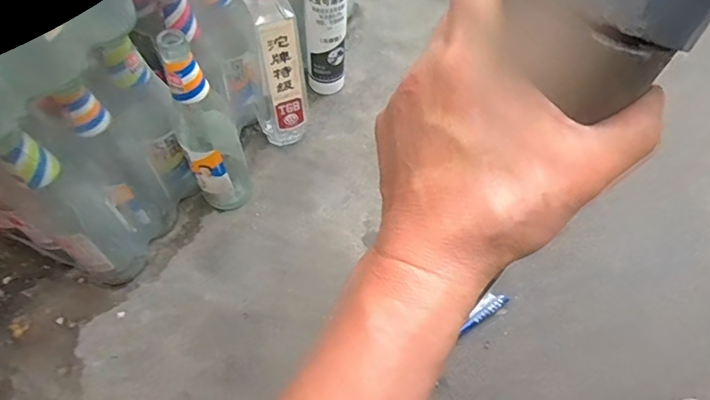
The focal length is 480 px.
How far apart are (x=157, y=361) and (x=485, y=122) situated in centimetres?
52.0

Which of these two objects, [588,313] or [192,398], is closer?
[192,398]

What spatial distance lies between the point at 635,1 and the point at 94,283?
0.63 metres

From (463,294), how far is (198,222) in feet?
1.73

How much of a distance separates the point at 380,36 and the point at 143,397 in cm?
67.3

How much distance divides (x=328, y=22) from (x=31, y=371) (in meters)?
0.56

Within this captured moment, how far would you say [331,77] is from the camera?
2.468 feet

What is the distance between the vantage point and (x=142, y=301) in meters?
0.59

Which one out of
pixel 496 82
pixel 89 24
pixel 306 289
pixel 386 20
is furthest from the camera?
pixel 386 20

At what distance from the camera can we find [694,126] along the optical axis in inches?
29.93

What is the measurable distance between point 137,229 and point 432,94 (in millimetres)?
497

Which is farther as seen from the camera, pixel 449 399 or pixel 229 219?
pixel 229 219

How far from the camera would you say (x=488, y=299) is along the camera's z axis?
2.021 ft

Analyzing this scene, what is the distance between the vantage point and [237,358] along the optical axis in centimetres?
57.0

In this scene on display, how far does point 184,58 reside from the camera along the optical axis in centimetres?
46.3

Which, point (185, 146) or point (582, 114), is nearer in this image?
point (582, 114)

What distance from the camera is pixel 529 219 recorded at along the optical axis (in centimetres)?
18.2

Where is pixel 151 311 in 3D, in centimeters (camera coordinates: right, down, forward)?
(-24.9, 13.7, 59.0)

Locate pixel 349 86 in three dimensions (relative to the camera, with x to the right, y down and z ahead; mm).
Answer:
(-9, -187, 793)

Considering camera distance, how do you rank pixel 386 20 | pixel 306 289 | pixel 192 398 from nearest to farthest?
1. pixel 192 398
2. pixel 306 289
3. pixel 386 20

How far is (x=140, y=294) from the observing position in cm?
60.0

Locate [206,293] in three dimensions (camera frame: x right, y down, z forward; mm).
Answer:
(-188, 118, 607)

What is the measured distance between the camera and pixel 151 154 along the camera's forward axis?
559mm
